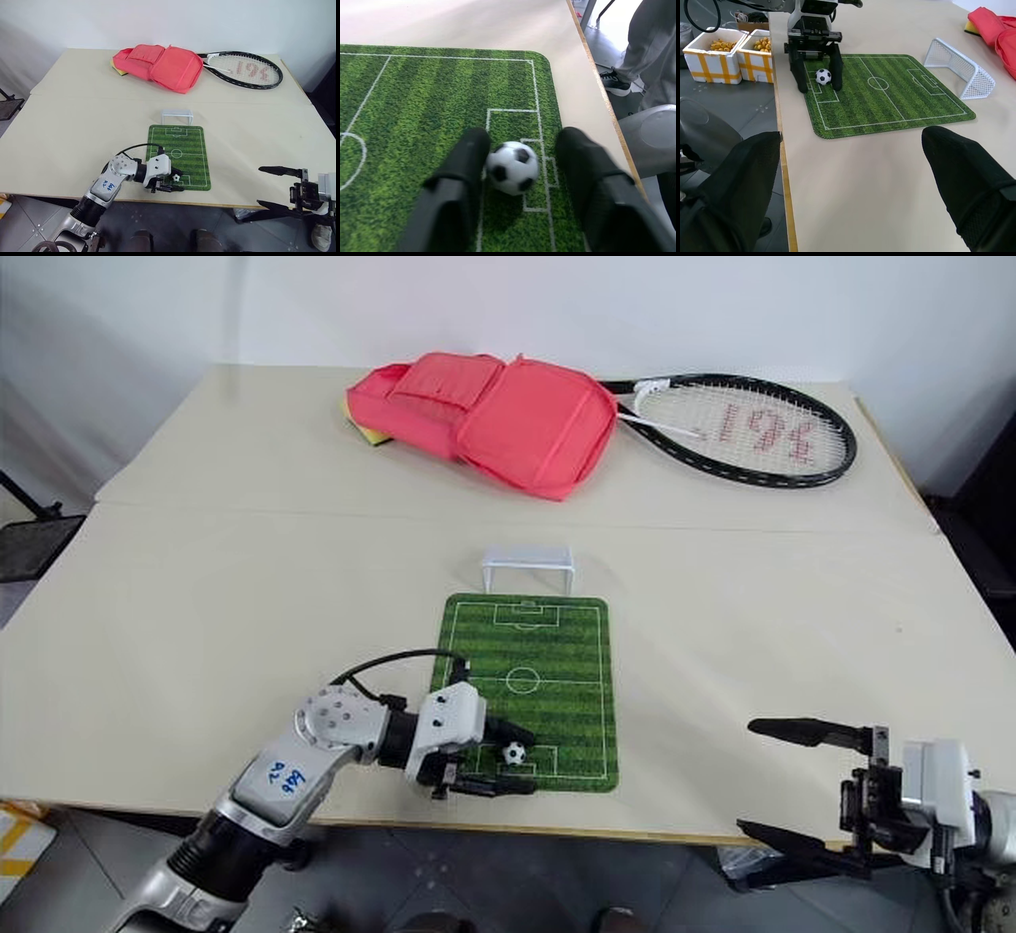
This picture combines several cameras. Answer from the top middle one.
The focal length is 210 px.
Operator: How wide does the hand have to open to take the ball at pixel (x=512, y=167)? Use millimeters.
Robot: ~24 mm.
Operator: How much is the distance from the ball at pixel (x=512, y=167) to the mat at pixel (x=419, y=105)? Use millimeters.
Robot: ~77 mm.
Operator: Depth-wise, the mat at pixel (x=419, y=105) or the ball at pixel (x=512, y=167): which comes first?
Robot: The ball.
